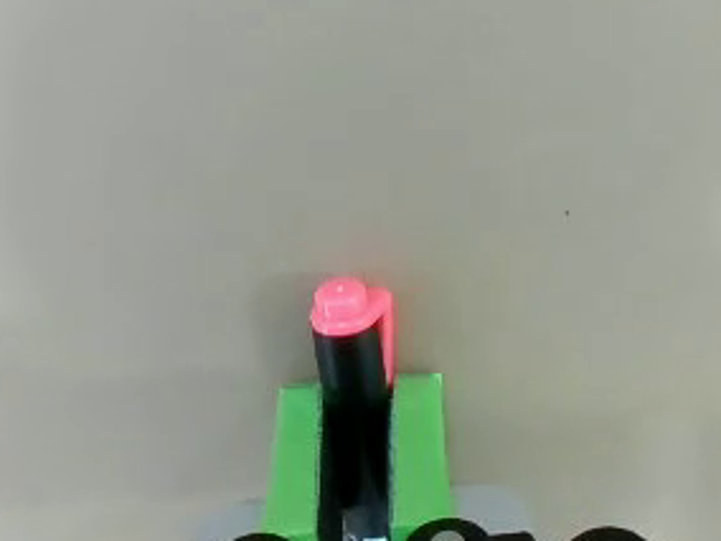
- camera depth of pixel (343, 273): 5.9 in
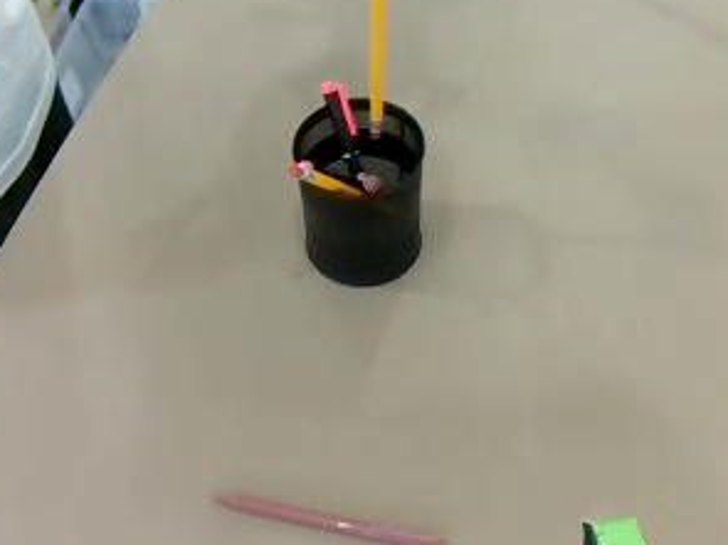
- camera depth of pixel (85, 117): 28.1 in
